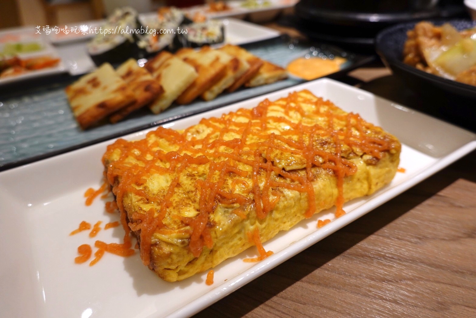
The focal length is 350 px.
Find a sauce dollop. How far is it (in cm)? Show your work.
Location: (314, 67)
Endpoints: (287, 69), (345, 62)
Apparent size = √((345 − 287)² + (69 − 62)²) = 58 px
True size ≈ 5.0 cm
Depth = focal length × true size ÷ apparent size = 350 × 5.0 ÷ 58 = 30.2 cm
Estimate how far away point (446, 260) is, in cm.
14.7
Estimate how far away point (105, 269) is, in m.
0.145
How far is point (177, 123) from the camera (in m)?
0.197
